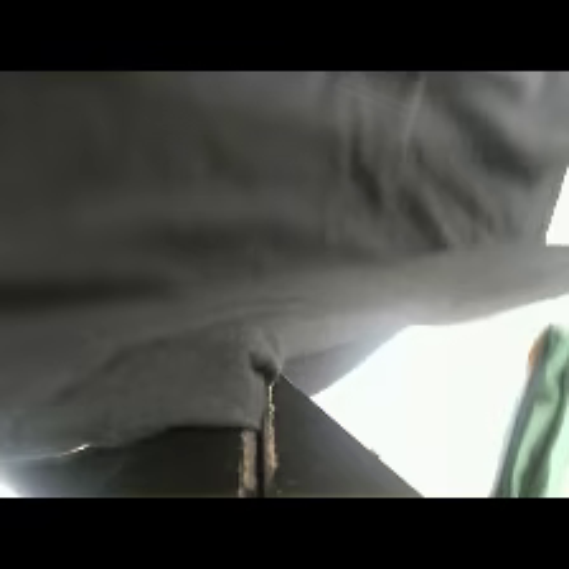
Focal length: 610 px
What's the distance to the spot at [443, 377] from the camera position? 53.8 centimeters
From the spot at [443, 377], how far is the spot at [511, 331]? 15.0 centimeters
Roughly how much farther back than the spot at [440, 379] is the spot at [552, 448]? 21.2 centimeters
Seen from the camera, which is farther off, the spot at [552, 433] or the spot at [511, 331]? the spot at [552, 433]
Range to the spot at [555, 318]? 74.1 centimeters
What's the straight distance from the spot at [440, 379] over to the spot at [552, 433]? 30.0 centimeters
